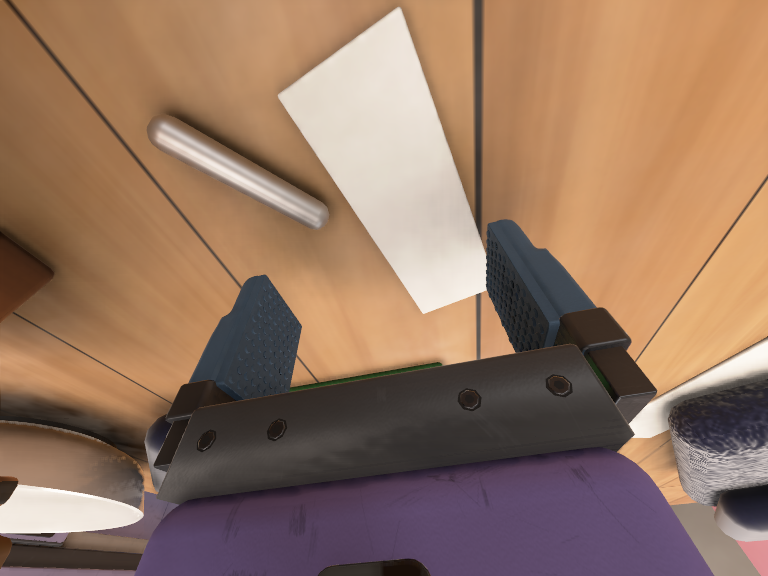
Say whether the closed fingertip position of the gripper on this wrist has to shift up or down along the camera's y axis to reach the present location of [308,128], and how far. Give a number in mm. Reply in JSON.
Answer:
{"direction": "up", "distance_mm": 59}

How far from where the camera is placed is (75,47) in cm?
9.3

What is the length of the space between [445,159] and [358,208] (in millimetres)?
44

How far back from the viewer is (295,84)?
101 mm

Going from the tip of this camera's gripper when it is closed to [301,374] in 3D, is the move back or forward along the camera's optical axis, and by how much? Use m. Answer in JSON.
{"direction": "forward", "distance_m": 0.108}

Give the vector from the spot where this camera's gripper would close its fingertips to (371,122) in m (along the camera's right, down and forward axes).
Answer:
(-0.004, -0.061, -0.021)

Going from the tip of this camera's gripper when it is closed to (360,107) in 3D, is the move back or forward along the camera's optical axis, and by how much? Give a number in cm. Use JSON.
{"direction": "back", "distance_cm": 2.5}

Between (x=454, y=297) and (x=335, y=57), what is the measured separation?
13.4cm

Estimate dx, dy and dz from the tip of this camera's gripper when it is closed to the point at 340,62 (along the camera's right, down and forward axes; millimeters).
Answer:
(-14, -74, -34)

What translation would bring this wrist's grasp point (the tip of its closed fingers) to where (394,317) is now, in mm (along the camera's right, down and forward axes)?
(8, 23, 64)

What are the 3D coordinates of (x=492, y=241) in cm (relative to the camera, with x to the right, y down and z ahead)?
(4.2, -1.8, 11.0)

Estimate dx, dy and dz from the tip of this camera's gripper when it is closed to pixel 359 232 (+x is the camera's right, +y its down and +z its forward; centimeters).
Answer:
(-1.2, -2.6, 1.6)

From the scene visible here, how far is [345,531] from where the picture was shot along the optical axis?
0.048 metres

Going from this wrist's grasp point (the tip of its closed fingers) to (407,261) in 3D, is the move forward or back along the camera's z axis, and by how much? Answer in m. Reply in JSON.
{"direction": "forward", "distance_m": 0.027}

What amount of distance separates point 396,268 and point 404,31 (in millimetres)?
100

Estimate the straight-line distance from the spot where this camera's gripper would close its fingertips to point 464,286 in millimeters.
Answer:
66

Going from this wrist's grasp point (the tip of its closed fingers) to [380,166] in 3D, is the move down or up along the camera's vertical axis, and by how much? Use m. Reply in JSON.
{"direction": "up", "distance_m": 0.049}

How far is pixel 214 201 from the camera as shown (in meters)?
0.132

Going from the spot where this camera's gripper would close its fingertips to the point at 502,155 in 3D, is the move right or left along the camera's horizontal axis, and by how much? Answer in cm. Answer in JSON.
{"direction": "right", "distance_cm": 5.3}

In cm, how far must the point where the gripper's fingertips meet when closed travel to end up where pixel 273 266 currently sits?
6.8
